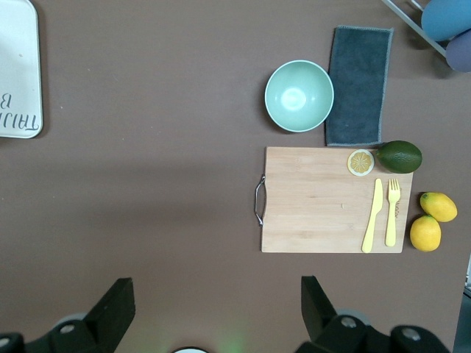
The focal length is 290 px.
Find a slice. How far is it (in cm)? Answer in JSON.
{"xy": [360, 163], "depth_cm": 60.9}
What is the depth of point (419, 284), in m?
0.678
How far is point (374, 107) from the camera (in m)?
0.598
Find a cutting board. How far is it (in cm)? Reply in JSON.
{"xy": [318, 206], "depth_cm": 62.2}
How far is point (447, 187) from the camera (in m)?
0.640
